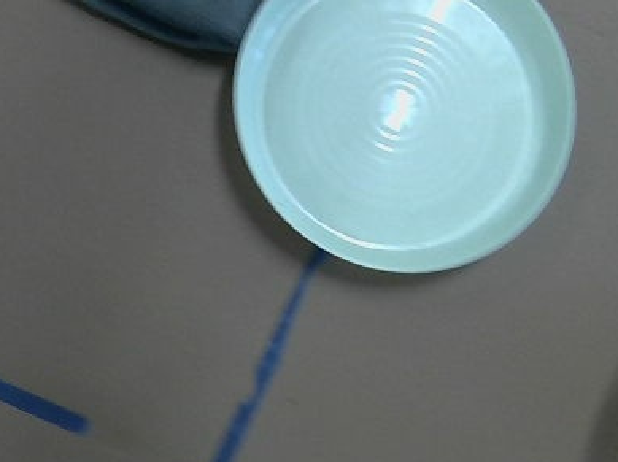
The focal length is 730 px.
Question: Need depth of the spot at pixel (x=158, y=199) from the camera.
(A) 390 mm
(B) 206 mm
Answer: A

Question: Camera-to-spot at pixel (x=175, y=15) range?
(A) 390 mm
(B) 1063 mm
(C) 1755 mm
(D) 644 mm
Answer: A

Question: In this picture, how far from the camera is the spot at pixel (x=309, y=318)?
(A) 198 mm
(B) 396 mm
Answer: B

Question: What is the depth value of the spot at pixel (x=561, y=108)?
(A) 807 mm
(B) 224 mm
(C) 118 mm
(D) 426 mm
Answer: D

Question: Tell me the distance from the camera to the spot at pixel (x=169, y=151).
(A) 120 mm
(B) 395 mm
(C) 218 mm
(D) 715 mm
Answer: B

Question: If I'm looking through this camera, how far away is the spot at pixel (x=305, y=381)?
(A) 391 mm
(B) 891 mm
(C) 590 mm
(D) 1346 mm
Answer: A

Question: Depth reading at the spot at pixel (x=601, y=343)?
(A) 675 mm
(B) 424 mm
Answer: B

